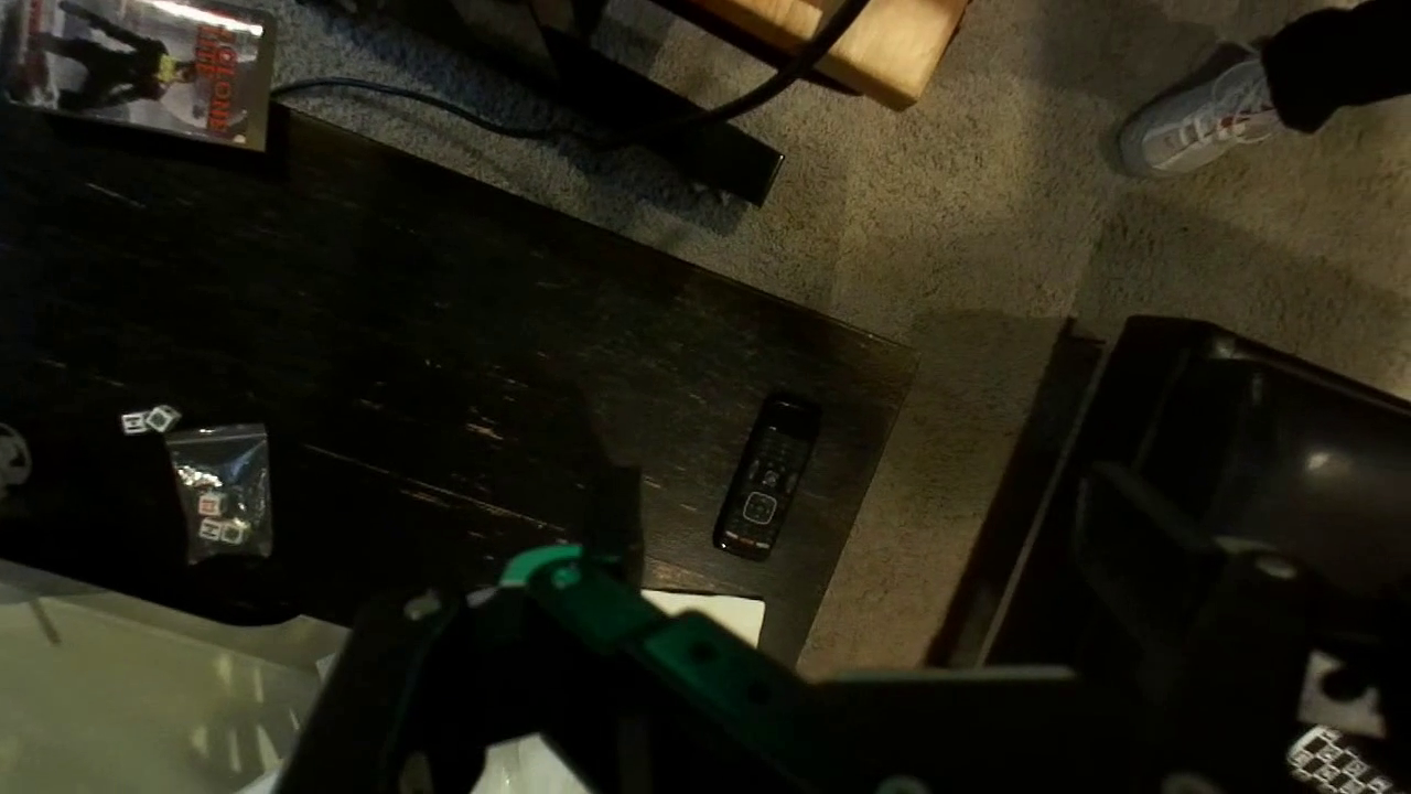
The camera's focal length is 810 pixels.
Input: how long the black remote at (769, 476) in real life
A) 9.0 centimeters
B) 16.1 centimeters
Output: B
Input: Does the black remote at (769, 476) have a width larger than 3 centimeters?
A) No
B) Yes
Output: B
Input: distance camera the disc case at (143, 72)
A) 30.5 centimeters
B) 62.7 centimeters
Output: B
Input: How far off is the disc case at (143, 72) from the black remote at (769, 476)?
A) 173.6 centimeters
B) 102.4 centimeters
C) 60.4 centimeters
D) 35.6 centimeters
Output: C
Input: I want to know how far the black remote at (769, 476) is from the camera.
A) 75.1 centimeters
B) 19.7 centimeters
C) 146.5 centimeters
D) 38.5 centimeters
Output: A
